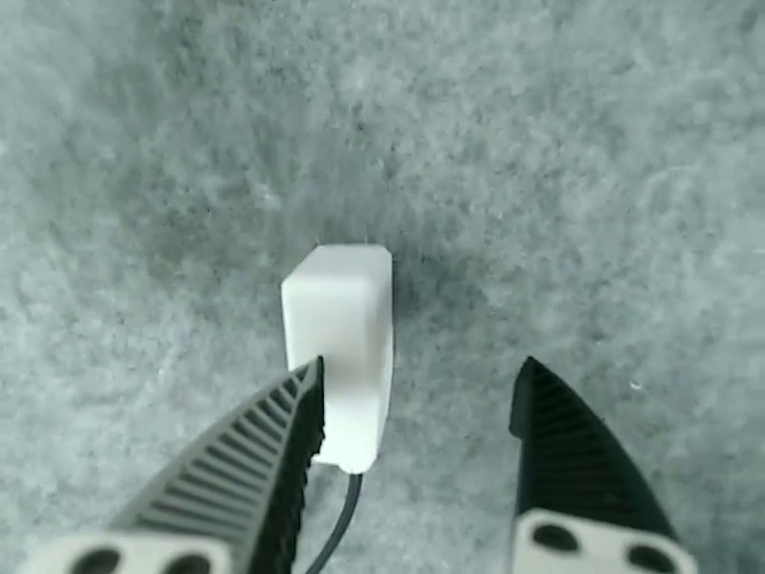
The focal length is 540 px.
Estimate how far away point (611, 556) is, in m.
0.070
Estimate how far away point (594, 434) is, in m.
0.096
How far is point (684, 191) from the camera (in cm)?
12.3
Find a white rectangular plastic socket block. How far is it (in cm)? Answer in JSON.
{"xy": [338, 292], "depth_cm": 10.9}
